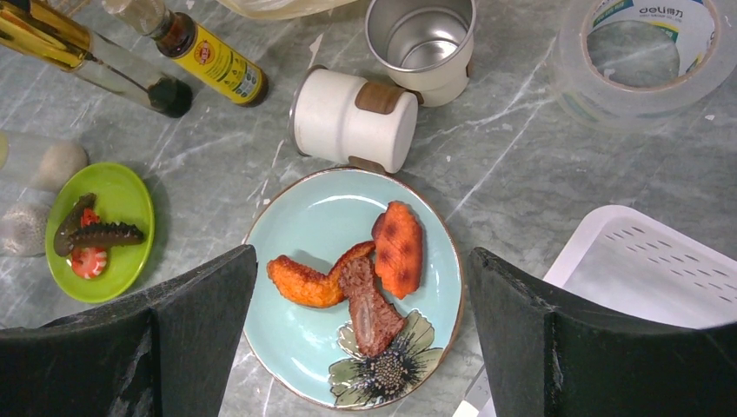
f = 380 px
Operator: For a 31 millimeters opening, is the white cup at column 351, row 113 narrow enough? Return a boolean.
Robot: false
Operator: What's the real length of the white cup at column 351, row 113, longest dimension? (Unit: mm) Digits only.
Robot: 98
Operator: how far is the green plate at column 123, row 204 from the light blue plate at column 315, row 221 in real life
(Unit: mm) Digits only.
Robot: 236
